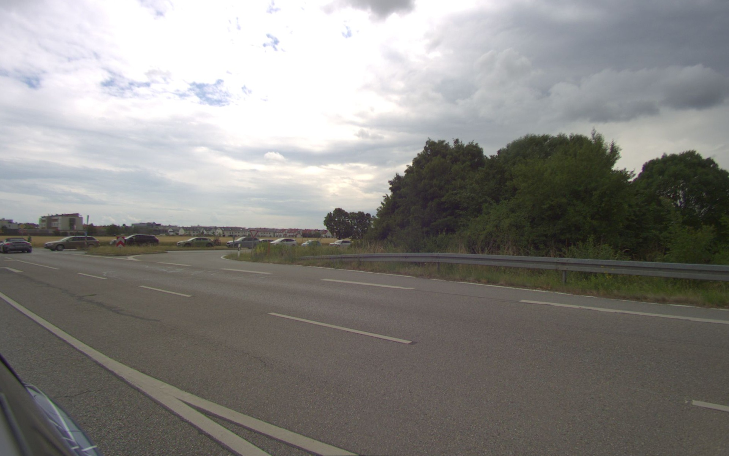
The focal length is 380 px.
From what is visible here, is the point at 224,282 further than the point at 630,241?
No

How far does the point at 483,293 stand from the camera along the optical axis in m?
8.97

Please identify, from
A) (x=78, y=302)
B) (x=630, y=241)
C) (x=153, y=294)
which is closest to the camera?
(x=78, y=302)

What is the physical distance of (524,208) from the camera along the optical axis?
56.8 ft

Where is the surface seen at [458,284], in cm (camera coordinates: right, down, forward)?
(279, 158, 1066)

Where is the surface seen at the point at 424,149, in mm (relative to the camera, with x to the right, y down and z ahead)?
(5538, -6366, 31998)

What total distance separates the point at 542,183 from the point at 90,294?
16.0m

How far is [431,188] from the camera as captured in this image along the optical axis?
2650cm

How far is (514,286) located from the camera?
10.1m

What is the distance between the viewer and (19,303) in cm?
853

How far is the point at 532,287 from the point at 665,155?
96.7 ft

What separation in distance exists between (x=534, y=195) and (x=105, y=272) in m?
17.7

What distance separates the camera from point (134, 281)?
480 inches

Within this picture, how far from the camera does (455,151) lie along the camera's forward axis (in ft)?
99.4

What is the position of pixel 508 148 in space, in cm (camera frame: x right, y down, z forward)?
(1151, -582, 2901)

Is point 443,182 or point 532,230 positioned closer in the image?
point 532,230

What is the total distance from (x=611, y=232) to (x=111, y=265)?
22.8 m

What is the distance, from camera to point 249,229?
34.7 metres

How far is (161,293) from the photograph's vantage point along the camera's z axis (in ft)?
31.2

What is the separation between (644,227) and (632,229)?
34.9 inches

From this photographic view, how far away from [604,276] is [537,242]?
4606mm

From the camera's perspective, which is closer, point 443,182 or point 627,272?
point 627,272

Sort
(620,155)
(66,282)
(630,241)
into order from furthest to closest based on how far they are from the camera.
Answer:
(630,241)
(620,155)
(66,282)
